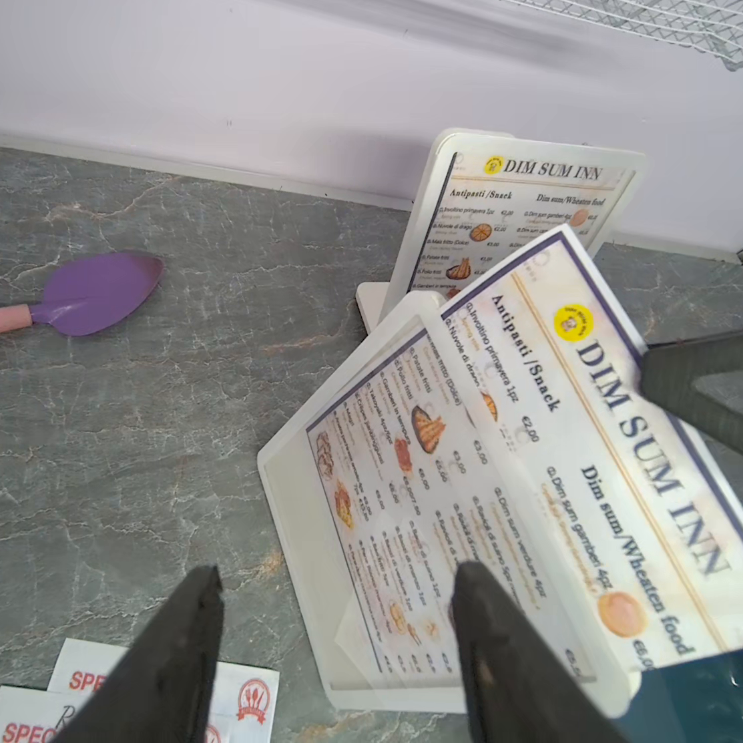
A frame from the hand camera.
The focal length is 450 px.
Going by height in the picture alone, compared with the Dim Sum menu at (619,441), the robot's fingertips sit lower.
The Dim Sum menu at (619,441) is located 11.9cm from the end effector's fingertips.
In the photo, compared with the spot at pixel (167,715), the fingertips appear higher.
